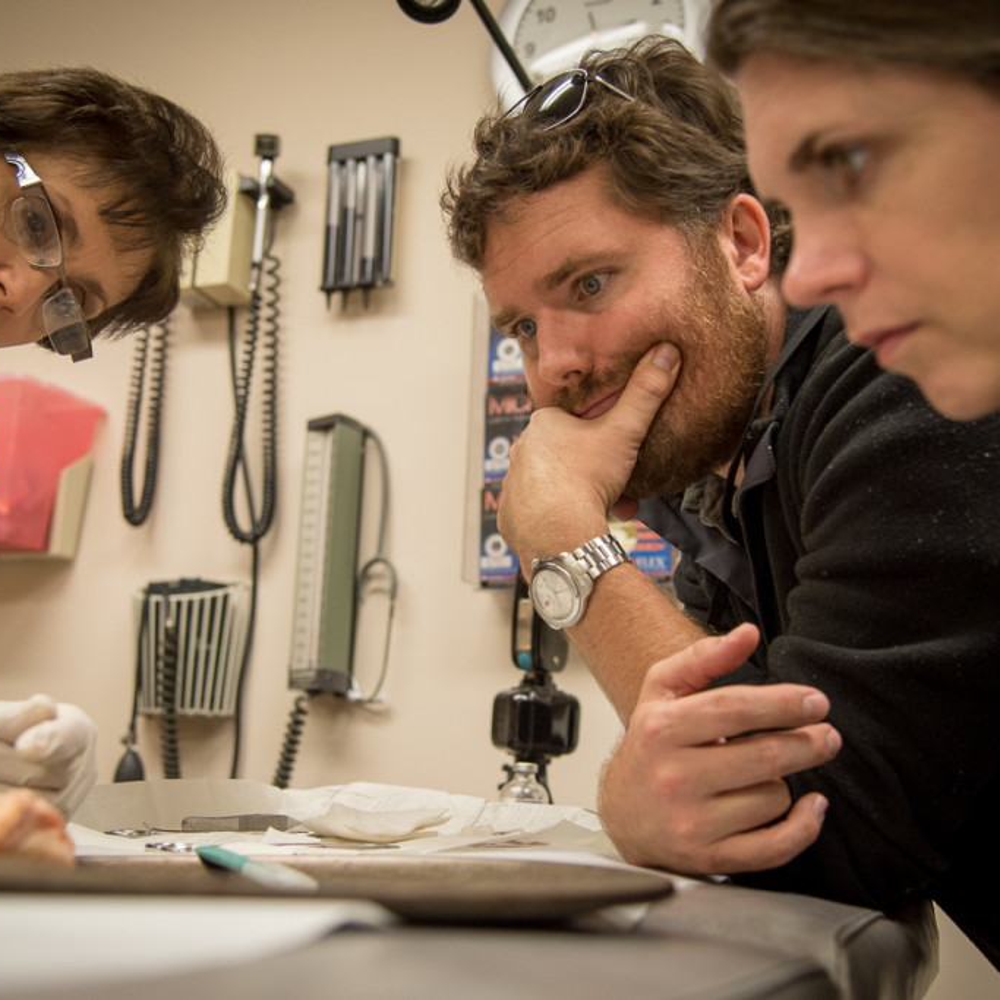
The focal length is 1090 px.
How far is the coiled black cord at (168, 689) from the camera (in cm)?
233.2
